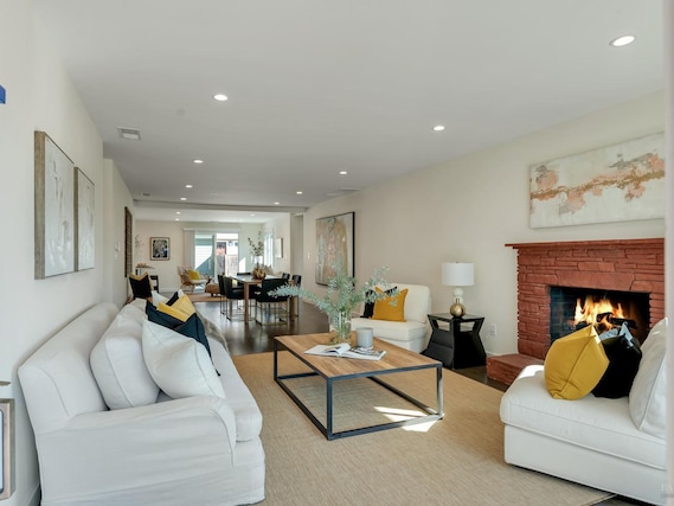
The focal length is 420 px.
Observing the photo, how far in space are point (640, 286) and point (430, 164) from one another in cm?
291

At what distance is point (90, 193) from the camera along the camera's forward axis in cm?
326

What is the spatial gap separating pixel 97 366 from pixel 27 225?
29.1 inches

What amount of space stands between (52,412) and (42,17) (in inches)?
76.4

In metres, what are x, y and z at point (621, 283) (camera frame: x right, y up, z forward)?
(2.26, -0.24, 3.39)

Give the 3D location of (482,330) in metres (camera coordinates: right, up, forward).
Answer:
(1.66, -0.88, 4.82)

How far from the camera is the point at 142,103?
3.27 meters

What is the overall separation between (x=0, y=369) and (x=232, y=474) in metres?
1.09

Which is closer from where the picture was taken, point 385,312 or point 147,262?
point 385,312

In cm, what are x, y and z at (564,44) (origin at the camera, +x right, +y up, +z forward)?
(132, 122, 248)

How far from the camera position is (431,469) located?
2402 mm

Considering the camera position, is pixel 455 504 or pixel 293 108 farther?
pixel 293 108

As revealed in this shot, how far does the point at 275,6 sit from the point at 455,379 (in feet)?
11.4

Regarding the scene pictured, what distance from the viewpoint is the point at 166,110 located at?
11.2 ft

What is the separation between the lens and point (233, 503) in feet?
6.54

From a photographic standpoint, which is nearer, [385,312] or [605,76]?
[605,76]

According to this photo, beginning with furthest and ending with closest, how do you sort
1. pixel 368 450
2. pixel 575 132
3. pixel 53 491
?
pixel 575 132
pixel 368 450
pixel 53 491

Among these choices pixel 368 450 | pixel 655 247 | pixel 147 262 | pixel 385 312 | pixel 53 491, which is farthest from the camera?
pixel 147 262

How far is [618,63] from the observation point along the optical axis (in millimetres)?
2746

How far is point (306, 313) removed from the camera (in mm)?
8507

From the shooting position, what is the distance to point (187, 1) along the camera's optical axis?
2.01 m

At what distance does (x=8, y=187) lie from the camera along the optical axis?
162cm

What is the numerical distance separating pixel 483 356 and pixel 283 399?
7.74 ft
